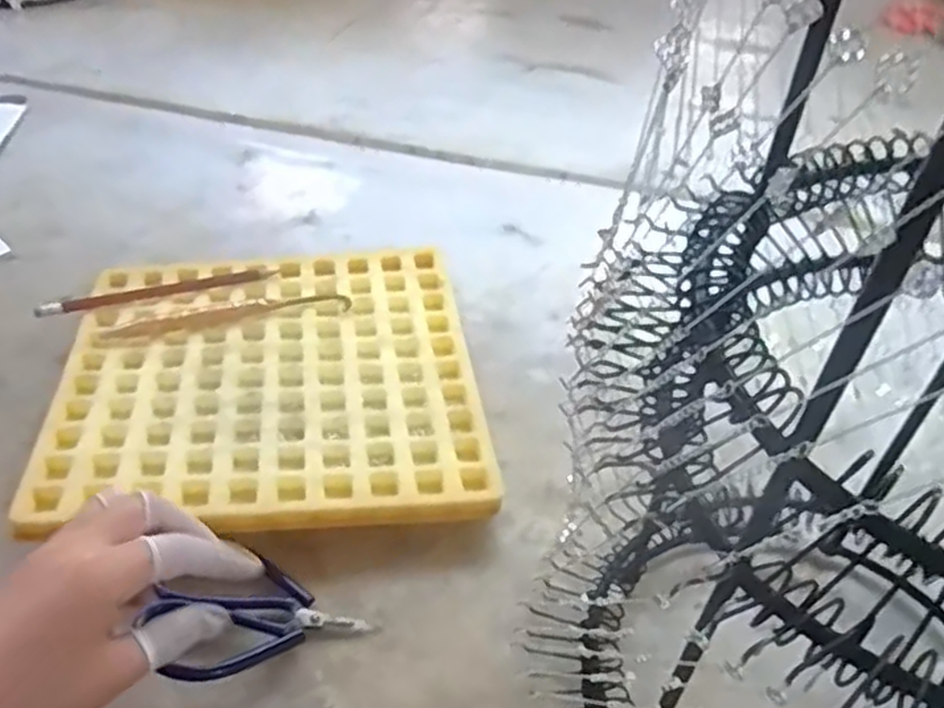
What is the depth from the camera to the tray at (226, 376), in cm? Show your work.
Opposite edges: (10, 501), (500, 467)
Real size across the view ≈ 31.1 cm
Size in pixels = √((500 - 10)² + (501 - 467)²) = 491 px
Focal length ≈ 790 px
Depth = focal length × real size / size in pixels = 790 × 31.1 / 491 = 50.0 cm
